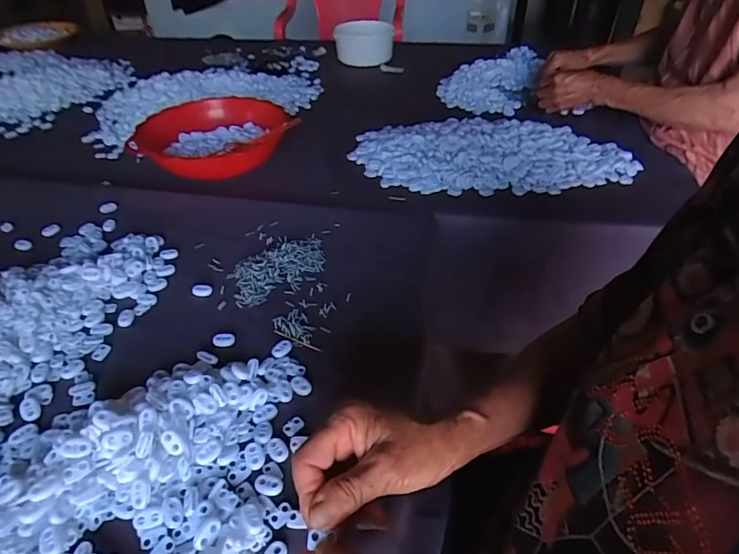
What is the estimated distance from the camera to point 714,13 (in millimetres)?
739

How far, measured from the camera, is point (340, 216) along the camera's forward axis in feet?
2.198

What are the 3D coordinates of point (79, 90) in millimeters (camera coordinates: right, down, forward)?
(-652, -420, 1055)

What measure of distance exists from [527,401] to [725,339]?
159 mm

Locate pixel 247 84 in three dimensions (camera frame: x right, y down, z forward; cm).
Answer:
(-26.1, -41.1, 100.4)

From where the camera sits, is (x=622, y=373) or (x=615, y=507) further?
(x=622, y=373)

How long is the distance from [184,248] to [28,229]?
9.07 inches

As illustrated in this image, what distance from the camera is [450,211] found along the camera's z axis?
0.694 m

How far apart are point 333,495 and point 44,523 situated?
227 millimetres

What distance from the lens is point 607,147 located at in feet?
2.648

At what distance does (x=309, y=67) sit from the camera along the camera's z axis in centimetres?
118.0

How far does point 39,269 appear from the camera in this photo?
0.547 m

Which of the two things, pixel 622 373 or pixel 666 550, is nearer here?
pixel 666 550

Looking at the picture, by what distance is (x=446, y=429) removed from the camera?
304mm

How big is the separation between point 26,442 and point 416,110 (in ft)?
2.899

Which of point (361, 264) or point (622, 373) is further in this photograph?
point (361, 264)

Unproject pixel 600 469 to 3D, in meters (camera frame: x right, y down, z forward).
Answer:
(0.118, 0.098, 0.239)

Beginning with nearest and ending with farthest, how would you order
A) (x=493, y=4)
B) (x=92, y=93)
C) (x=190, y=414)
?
(x=190, y=414) → (x=92, y=93) → (x=493, y=4)

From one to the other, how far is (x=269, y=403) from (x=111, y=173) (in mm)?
550

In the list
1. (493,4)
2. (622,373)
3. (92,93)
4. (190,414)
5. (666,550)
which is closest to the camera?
(666,550)

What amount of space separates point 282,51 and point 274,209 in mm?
769

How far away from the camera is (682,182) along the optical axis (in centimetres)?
73.4

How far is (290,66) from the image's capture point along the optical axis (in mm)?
1175
